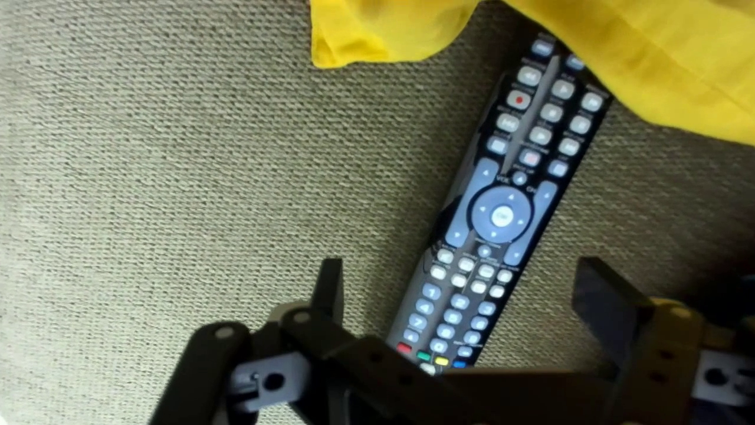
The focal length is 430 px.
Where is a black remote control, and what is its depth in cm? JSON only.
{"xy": [501, 204], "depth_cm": 19.0}
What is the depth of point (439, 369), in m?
0.22
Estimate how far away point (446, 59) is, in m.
0.18
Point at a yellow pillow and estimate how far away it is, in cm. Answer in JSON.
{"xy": [678, 64], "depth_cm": 14.8}
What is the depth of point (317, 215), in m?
0.21
